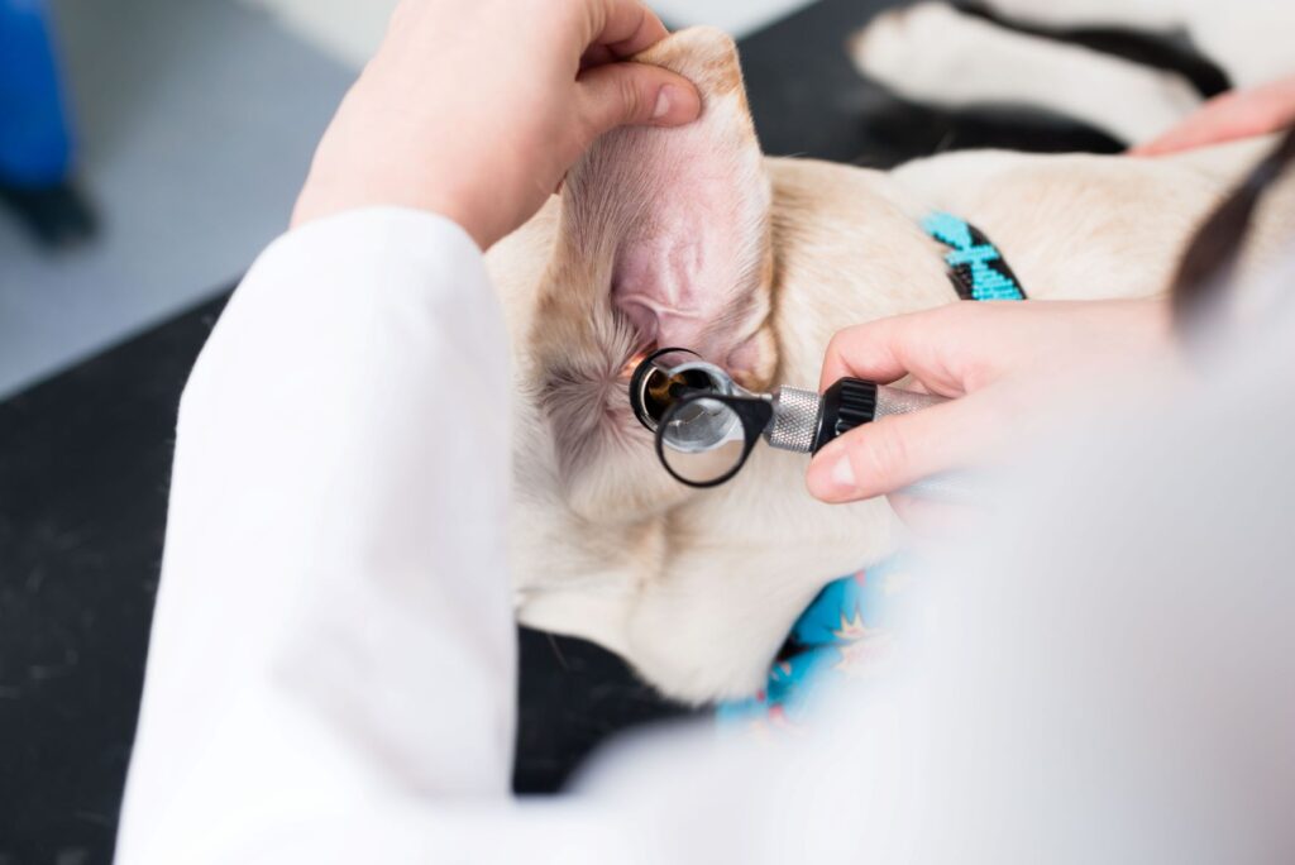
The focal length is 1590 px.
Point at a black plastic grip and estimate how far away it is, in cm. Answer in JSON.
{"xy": [845, 410], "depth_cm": 48.7}
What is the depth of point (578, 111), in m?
0.470
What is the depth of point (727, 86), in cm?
48.5
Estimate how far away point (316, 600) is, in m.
0.389
